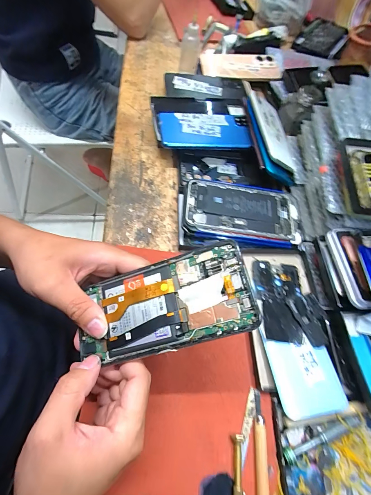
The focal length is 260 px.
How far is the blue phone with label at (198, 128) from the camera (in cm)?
43.3
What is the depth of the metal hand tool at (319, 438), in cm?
27.2
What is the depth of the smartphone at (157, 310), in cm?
22.1
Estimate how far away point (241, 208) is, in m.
0.373
